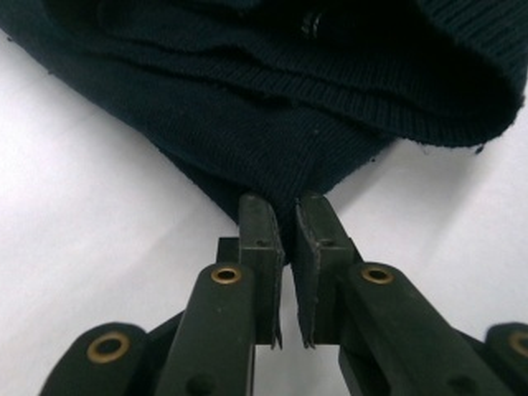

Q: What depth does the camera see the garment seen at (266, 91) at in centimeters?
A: 12.0 cm
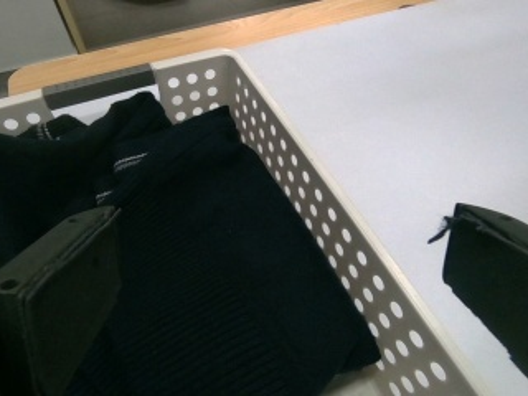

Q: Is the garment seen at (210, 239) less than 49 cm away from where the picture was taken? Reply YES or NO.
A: YES
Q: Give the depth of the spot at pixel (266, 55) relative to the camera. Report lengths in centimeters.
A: 41.7 cm
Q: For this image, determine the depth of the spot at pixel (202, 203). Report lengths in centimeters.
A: 24.5 cm
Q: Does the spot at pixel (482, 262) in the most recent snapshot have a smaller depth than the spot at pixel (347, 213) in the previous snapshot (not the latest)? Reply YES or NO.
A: YES
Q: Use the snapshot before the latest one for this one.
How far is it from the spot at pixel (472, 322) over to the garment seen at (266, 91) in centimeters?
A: 9.8 cm
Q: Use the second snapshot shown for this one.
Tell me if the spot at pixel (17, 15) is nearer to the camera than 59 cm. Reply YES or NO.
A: NO
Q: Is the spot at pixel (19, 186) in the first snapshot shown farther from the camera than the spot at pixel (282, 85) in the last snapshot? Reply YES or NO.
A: NO
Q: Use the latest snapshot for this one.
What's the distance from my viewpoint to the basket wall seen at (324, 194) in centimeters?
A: 20.6 cm
